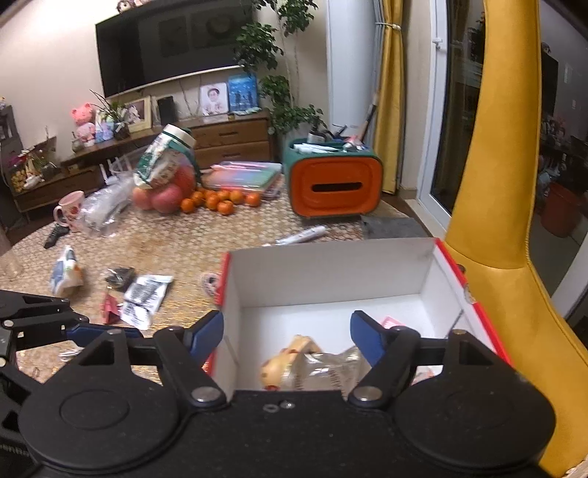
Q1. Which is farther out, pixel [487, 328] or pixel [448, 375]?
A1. I'd go with pixel [487, 328].

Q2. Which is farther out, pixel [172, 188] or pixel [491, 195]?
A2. I'd go with pixel [172, 188].

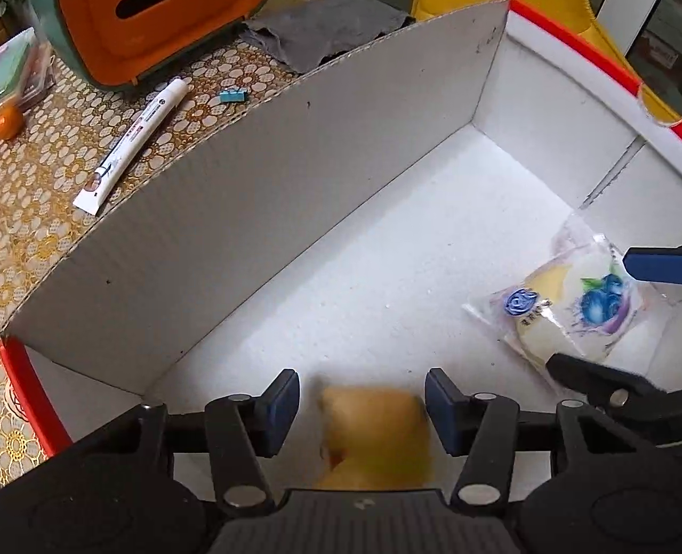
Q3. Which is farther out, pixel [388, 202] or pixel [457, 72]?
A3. I'd go with pixel [388, 202].

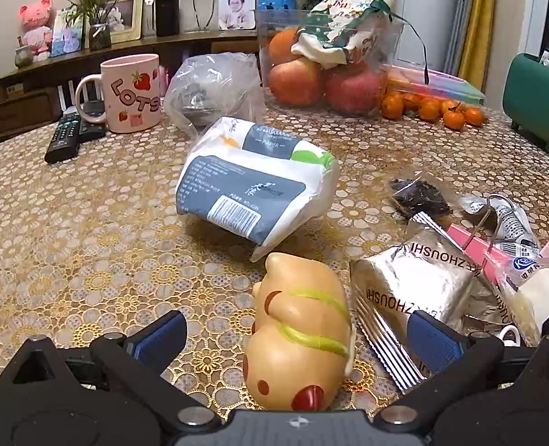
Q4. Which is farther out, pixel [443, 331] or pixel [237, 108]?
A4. I'd go with pixel [237, 108].

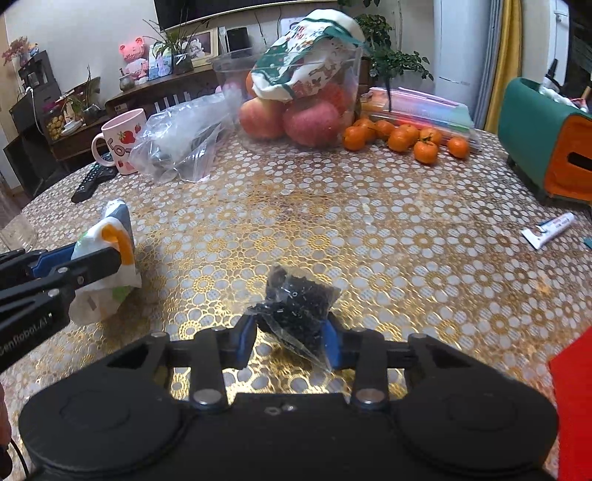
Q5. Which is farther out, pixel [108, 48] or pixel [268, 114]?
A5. I'd go with pixel [108, 48].

